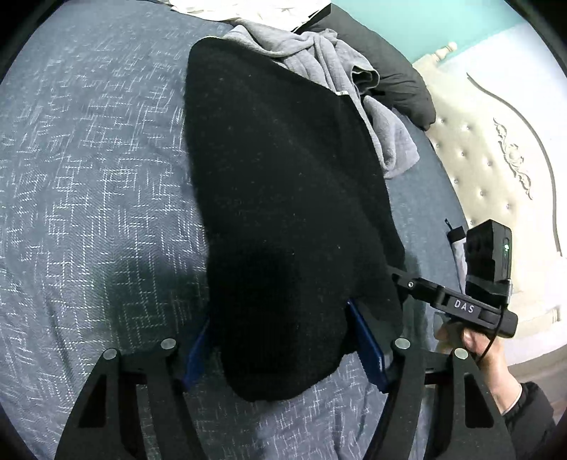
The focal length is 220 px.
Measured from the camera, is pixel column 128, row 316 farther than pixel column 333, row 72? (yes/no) No.
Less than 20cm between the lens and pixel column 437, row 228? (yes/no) No.
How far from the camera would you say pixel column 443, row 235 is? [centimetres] 46.9cm.
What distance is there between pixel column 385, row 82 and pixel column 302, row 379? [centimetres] 89.5cm.
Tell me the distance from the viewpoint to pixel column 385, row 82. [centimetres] 58.6cm.
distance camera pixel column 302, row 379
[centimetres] 9.5cm.
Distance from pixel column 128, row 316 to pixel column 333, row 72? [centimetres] 38.7cm.
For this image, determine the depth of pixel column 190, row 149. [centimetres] 13.7cm.
